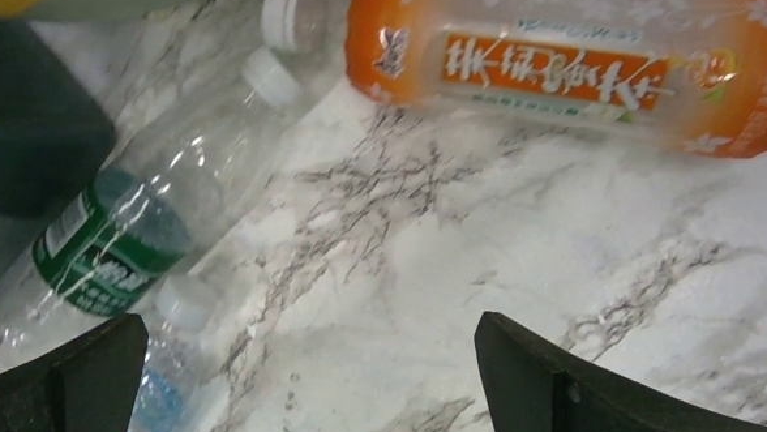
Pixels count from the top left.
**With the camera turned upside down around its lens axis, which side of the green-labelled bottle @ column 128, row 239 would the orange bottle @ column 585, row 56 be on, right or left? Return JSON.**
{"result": "left"}

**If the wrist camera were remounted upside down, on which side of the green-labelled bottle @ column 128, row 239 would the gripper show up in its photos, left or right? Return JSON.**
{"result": "left"}

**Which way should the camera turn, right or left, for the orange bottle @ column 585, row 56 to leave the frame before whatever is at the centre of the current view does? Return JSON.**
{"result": "left"}

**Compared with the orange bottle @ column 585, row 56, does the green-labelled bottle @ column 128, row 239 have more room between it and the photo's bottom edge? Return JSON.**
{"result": "no"}

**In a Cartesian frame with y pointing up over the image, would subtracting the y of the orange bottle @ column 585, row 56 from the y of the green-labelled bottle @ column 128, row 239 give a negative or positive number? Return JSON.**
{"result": "negative"}

